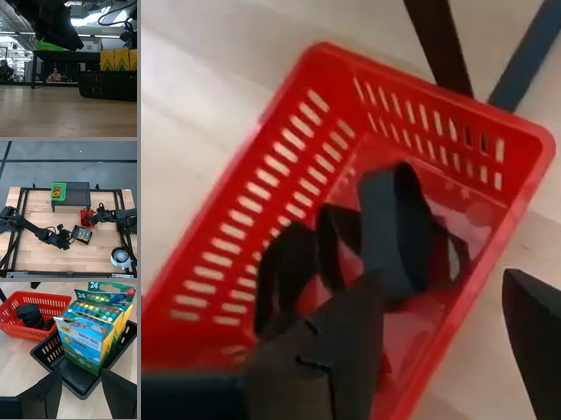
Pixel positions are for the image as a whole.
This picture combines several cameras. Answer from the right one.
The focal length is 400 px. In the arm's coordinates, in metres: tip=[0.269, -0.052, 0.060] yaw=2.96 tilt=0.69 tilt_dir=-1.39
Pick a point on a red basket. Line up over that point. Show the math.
Red basket: pixel (277, 196)
Going straight down, the gripper lands at: (460, 293)
Gap right in the image ≈ -0.086 m
Gap up in the image ≈ 0.048 m
Image right, in the arm's axes = (cos(yaw), sin(yaw)) = (cos(2.96), sin(2.96)) = (-0.984, 0.181)
Image up, in the arm's axes = (-sin(yaw), cos(yaw)) = (-0.181, -0.984)
Move = gap right × image right + gap up × image up = -0.086 × (-0.984, 0.181) + 0.048 × (-0.181, -0.984) = (0.076, -0.063) m
Goal = tip + move = (0.269, -0.052) + (0.076, -0.063) = (0.345, -0.115) m
Distance to move = √(0.076² + (-0.063)²) = 0.099 m
Lined up already (within 0.02 m)? 0.099 ≥ 0.02, so no
